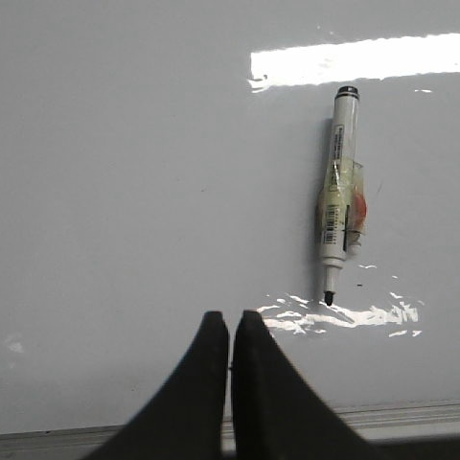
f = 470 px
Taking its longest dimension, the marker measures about 14 cm.
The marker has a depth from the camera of 28 cm.
